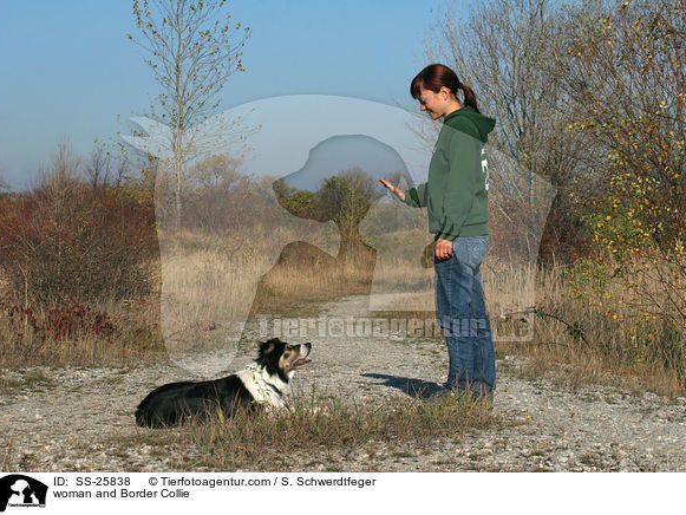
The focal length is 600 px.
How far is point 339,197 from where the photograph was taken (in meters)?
5.53

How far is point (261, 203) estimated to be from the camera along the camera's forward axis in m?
5.98

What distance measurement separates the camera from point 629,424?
458 cm

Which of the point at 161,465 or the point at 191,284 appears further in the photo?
the point at 191,284

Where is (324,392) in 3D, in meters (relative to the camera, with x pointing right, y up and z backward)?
(-0.17, -1.25, -5.55)

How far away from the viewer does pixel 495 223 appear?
12605mm

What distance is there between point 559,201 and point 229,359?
838cm

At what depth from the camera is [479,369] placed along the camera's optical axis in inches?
182

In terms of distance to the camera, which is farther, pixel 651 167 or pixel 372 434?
pixel 651 167

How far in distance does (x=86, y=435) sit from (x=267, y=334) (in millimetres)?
4696

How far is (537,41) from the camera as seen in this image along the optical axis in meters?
12.3

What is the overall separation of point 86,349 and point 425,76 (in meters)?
5.03

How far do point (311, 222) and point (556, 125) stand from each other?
8.34m

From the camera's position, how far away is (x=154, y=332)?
8.02 meters

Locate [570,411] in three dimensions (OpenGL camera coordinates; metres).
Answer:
(1.87, -1.26, -4.92)

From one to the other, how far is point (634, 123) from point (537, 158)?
6368mm

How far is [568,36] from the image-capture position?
39.7 ft

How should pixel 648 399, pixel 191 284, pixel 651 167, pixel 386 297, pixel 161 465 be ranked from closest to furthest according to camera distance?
pixel 161 465 → pixel 648 399 → pixel 651 167 → pixel 191 284 → pixel 386 297

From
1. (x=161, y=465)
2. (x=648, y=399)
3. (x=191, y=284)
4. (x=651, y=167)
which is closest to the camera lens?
(x=161, y=465)

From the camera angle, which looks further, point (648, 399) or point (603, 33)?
point (603, 33)

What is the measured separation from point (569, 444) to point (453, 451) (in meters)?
0.82

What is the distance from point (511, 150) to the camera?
42.4ft

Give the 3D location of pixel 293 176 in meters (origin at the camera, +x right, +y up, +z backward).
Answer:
(-0.46, 0.74, -5.52)
